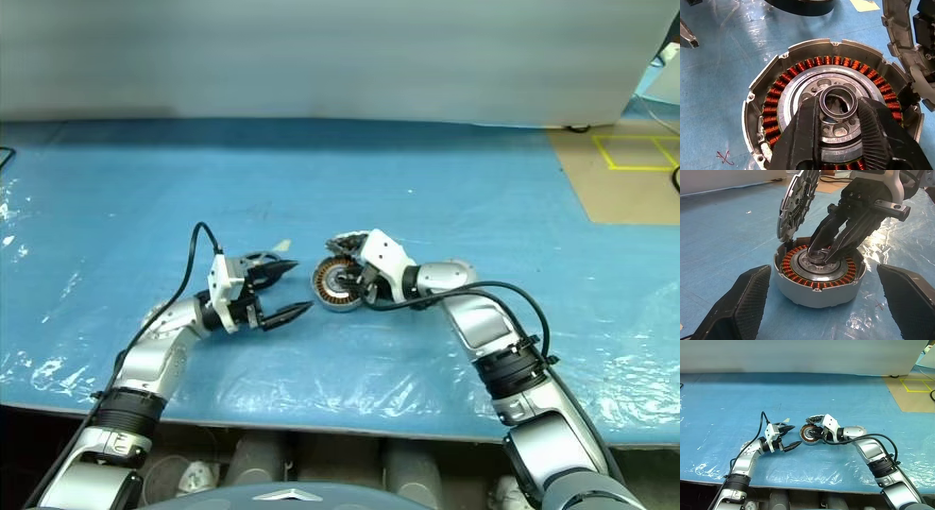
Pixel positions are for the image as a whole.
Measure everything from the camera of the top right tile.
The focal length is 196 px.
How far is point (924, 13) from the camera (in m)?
0.076
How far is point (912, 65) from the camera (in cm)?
9.5
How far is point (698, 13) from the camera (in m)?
0.190
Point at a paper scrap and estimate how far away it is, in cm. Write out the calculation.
Pixel: (864, 4)
Opposite edges: (851, 3), (879, 9)
Size in pixels = sqrt((879 - 851)**2 + (9 - 3)**2) = 29 px
Real size ~ 3.0 cm
Distance from the camera = focal length * real size / size in pixels = 196 * 3.0 / 29 = 20.3 cm
